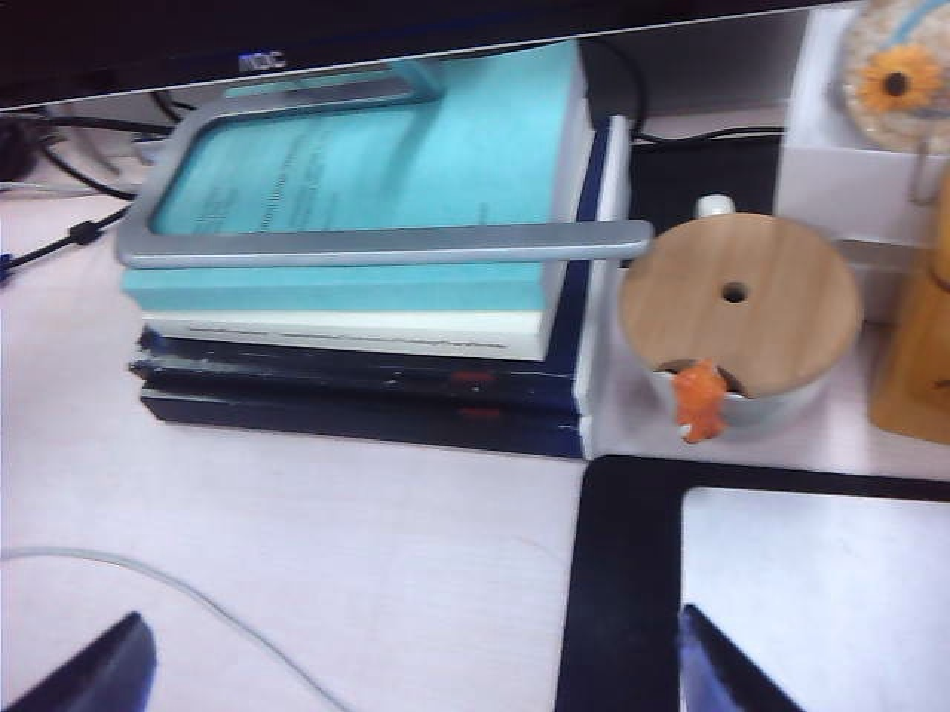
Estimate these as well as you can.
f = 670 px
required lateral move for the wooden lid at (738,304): right
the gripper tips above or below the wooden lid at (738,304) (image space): below
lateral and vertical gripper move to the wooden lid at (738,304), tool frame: right 120 mm, then down 60 mm
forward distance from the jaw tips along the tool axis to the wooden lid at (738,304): 213 mm
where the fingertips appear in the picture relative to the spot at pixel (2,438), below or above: below
